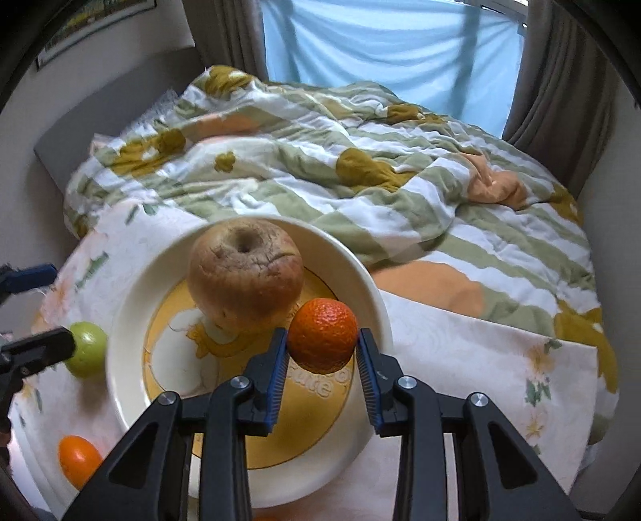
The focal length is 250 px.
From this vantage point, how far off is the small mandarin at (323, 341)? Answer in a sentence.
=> Relative to the camera, the small mandarin at (323, 341) sits at a depth of 10.3 cm.
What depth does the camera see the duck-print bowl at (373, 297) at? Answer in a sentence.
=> The duck-print bowl at (373, 297) has a depth from the camera of 14.2 cm.
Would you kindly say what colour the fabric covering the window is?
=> The fabric covering the window is light blue.
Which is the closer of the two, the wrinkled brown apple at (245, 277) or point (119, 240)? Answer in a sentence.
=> Of the wrinkled brown apple at (245, 277) and point (119, 240), the one in front from the camera's view is the wrinkled brown apple at (245, 277).
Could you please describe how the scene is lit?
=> The scene appears to be lit by soft daylight, with a bright window at the back.
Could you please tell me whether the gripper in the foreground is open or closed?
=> The gripper is open, with a gap between its two fingers.
